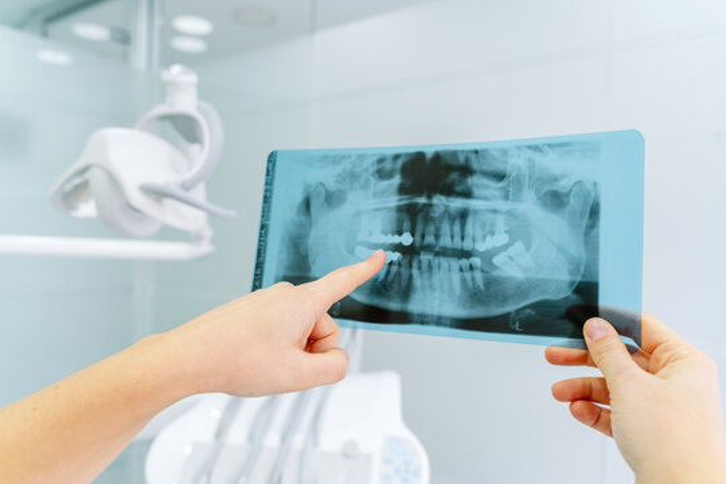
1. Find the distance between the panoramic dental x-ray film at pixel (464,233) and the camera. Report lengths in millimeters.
545 millimeters
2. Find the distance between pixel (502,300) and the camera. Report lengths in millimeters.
529 millimeters
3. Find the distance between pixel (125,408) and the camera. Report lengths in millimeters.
439 millimeters
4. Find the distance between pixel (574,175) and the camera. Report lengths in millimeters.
517 millimeters
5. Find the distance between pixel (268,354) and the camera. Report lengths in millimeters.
467 millimeters
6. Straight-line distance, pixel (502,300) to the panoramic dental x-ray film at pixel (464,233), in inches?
2.3 inches
